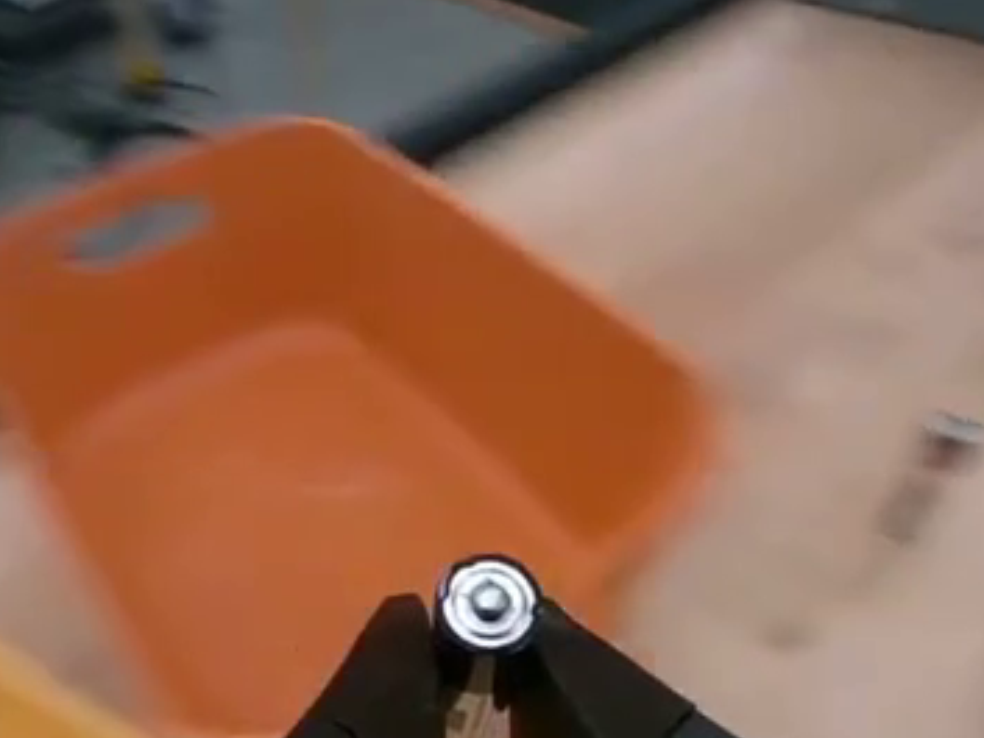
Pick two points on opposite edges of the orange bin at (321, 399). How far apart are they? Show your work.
True size ≈ 15.7 cm
Edges: (221, 137), (417, 589)
Apparent size = √((417 − 221)² + (589 − 137)²) = 493 px
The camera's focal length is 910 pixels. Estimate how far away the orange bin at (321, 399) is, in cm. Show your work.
Distance = focal length × true size ÷ apparent size = 910 × 15.7 ÷ 493 = 29.0 cm
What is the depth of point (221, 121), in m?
2.162
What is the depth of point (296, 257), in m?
0.321
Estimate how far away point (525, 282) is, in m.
0.242
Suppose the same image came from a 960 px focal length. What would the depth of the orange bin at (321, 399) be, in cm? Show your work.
Distance = focal length × true size ÷ apparent size = 960 × 15.7 ÷ 493 = 30.6 cm
